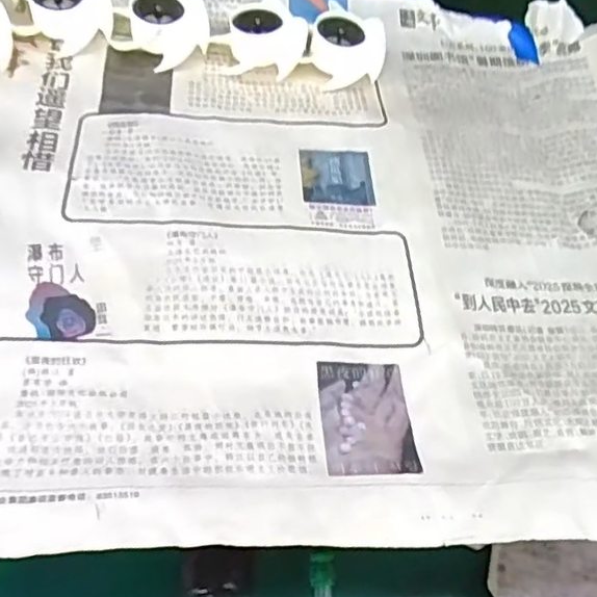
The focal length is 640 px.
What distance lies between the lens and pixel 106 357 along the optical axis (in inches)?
8.24

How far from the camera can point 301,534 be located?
0.577 feet

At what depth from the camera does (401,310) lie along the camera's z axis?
0.234 m

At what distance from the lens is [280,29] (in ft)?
0.957

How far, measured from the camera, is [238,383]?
21.0cm

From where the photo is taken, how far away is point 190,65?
29.2 cm

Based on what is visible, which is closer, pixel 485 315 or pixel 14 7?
pixel 485 315

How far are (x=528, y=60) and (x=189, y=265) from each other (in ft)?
0.693

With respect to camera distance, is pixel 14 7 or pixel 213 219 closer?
pixel 213 219

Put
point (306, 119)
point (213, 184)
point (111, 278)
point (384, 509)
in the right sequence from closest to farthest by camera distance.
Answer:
point (384, 509) < point (111, 278) < point (213, 184) < point (306, 119)

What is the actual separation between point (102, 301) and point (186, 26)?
0.474 feet

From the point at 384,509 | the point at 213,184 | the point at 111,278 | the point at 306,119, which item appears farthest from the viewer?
the point at 306,119

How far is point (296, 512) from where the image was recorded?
179 millimetres

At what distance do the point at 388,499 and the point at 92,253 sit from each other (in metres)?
0.132

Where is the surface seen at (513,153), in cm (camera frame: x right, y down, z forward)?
(9.6, -6.5, 28.8)

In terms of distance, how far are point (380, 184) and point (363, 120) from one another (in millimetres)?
37

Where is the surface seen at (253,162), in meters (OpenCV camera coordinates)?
(-0.019, -0.056, 0.264)

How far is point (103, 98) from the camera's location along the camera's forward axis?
0.273 metres

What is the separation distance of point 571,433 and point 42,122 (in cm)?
23.2

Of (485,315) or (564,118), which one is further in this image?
(564,118)

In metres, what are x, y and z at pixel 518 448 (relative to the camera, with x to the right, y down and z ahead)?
(0.071, 0.049, 0.208)

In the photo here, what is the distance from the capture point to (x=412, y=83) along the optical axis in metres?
0.307

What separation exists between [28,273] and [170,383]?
6.5 centimetres
